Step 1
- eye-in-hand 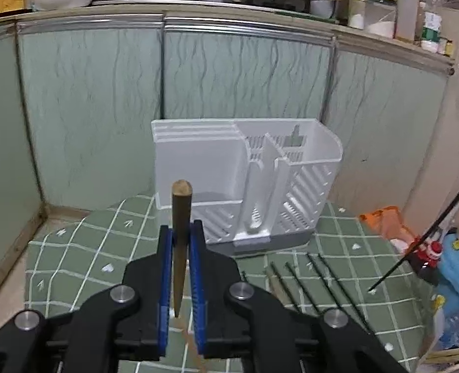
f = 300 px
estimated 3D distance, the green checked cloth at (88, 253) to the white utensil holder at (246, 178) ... 0.242 m
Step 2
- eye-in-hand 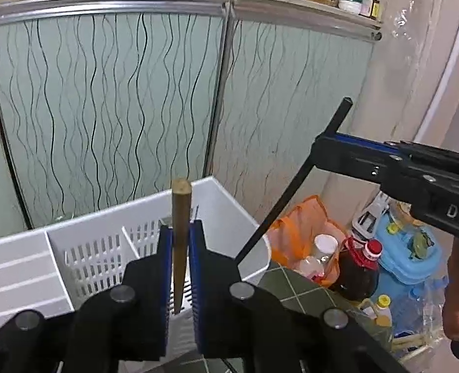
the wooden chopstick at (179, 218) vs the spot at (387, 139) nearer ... The wooden chopstick at (179, 218)
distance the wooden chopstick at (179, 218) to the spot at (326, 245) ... 0.732 m
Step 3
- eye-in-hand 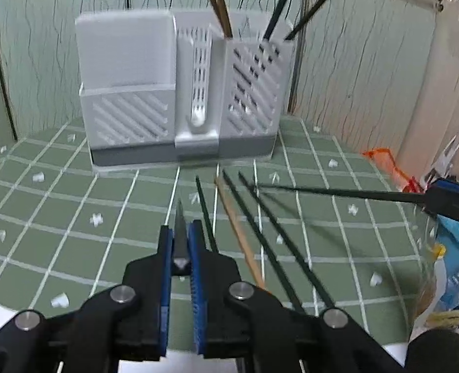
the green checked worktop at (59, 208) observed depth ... 0.289 m
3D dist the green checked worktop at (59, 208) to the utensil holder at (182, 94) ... 0.184 m
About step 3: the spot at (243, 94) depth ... 0.332 m
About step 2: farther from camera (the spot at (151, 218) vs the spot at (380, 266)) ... The spot at (380, 266)
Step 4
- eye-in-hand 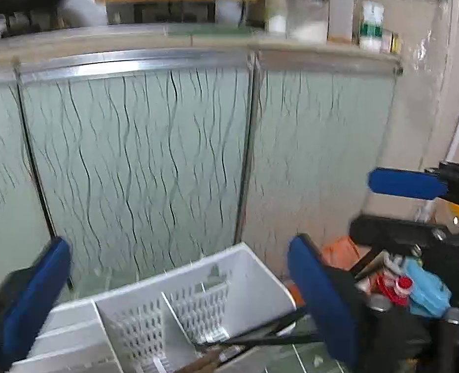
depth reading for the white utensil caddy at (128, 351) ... 0.259 m
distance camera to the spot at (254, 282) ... 0.254 m
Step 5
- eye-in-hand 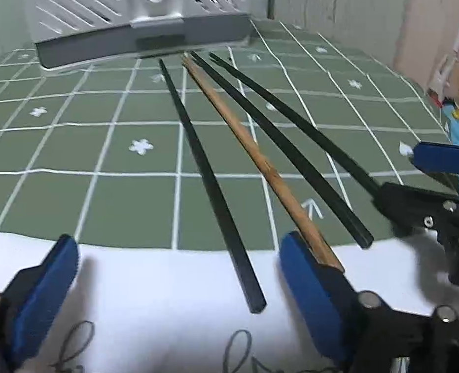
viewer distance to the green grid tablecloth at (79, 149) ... 0.175 m
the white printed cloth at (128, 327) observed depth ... 0.105 m
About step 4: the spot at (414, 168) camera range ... 0.696 m
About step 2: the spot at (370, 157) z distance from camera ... 0.150 m
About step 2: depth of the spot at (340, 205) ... 0.915 m
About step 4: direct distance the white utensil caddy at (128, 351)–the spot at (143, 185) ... 0.400 m
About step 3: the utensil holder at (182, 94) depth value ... 0.317 m
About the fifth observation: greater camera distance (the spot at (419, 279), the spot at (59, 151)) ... The spot at (59, 151)
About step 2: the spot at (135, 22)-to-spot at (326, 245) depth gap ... 0.323 m
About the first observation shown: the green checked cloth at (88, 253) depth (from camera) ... 0.389 m
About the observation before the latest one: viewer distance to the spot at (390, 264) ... 0.784 m
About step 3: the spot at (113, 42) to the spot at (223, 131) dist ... 0.164 m
